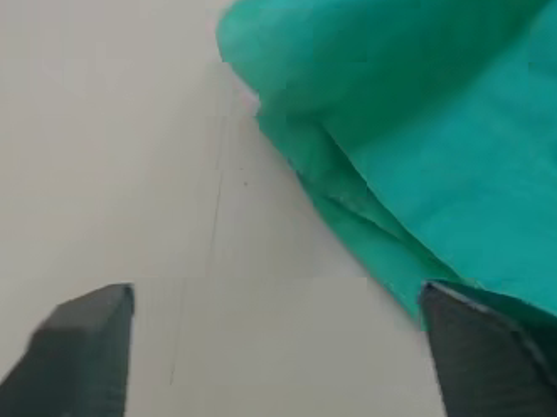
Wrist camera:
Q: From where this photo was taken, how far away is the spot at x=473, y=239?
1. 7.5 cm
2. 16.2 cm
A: 2. 16.2 cm
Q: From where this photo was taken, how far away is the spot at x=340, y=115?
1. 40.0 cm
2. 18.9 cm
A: 2. 18.9 cm
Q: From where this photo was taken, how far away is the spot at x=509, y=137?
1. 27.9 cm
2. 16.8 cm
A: 2. 16.8 cm
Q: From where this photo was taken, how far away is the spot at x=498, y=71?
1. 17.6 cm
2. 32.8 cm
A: 1. 17.6 cm
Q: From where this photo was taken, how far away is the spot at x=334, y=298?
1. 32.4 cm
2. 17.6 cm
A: 2. 17.6 cm
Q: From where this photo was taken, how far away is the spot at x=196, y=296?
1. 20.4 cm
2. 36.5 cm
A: 1. 20.4 cm
